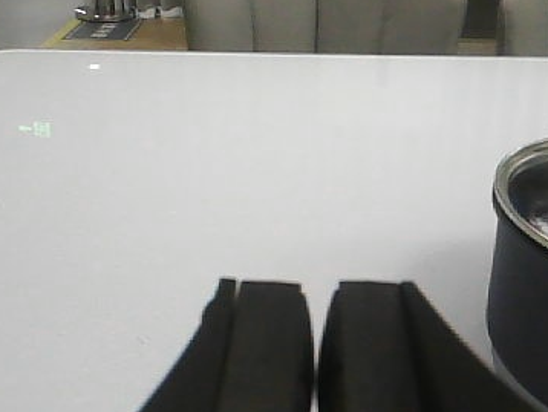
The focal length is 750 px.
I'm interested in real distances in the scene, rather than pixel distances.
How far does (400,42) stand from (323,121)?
2.053 feet

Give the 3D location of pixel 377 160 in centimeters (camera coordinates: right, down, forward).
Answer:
(8.5, -3.8, 61.4)

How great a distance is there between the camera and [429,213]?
0.531 meters

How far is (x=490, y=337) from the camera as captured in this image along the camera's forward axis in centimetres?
40.9

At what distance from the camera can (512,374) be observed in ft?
1.264

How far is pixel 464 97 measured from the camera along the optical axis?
75.0cm

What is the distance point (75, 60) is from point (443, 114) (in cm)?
40.8

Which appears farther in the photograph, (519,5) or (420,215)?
(519,5)

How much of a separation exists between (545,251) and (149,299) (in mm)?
226

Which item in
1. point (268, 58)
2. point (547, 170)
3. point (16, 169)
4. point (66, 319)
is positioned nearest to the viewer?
point (547, 170)

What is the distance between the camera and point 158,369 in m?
0.391

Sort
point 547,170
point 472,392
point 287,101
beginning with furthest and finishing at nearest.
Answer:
point 287,101 → point 547,170 → point 472,392

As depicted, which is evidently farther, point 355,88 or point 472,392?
point 355,88

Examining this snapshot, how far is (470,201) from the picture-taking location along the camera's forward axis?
0.547 m

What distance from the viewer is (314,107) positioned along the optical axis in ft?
2.364

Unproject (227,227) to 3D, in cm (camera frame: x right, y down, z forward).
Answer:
(-3.2, 1.4, 51.7)

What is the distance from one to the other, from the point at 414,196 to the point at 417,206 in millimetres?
14

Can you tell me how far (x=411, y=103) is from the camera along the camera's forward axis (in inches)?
28.94

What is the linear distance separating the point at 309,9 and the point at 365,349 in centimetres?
125.5

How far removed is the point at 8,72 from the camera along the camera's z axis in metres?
0.797

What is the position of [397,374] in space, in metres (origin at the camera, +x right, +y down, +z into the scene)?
(0.015, 0.021, 0.095)

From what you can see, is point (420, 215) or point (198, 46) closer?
point (420, 215)

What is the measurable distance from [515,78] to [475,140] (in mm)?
192
